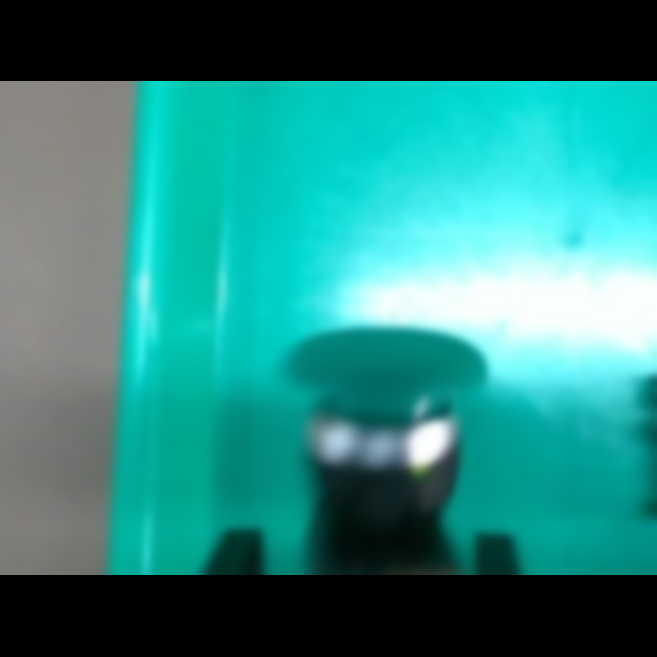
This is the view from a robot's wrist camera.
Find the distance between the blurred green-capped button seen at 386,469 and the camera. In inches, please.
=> 6.6 inches
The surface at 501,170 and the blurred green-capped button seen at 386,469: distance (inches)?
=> 4.8 inches
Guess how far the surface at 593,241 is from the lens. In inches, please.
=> 9.7 inches
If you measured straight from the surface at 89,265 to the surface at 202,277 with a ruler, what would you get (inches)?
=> 1.6 inches
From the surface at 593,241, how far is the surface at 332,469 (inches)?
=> 4.8 inches
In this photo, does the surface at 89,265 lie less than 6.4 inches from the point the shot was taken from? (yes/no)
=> no
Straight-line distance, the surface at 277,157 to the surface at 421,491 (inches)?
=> 5.2 inches
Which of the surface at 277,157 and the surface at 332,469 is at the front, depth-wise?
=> the surface at 332,469
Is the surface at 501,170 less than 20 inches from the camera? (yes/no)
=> yes
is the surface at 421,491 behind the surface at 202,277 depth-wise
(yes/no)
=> no
